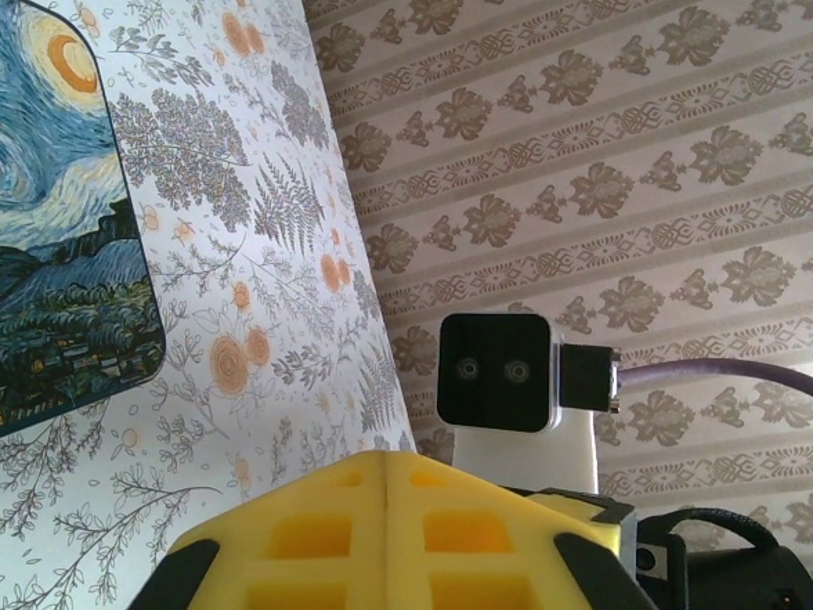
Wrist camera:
the Starry Night printed box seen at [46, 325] from gripper fingertips: 11.1 centimetres
